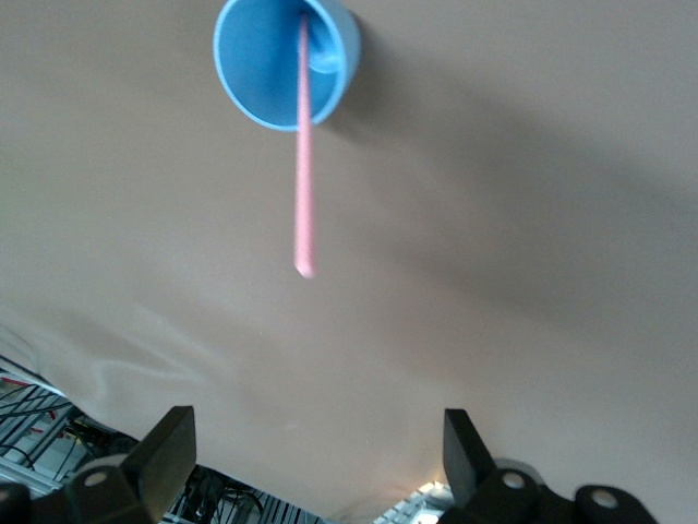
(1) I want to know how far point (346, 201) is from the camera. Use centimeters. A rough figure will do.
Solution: 40
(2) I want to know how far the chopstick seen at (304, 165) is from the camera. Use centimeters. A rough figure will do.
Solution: 24
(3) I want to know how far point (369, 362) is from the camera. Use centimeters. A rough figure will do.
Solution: 52
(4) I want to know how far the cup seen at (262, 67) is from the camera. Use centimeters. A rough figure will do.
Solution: 30
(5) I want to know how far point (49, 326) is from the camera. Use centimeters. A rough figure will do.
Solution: 61
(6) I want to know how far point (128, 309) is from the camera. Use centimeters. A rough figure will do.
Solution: 56
